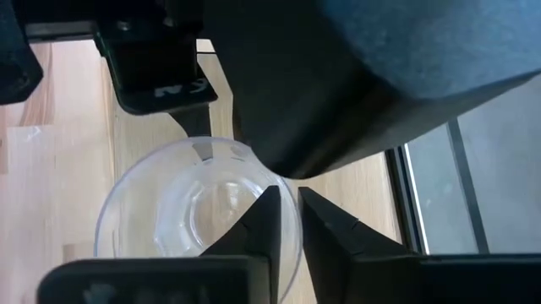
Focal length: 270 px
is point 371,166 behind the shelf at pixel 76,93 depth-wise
No.
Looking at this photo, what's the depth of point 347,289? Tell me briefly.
Estimated at 6.3 cm.
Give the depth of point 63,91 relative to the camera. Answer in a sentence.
I'd say 30.5 cm.
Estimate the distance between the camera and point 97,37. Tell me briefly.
Somewhere near 8.2 cm.
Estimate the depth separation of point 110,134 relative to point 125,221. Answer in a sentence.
That's about 14.5 cm.
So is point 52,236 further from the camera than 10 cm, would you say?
Yes.
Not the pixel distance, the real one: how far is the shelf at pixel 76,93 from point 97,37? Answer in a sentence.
The distance is about 28.2 cm.
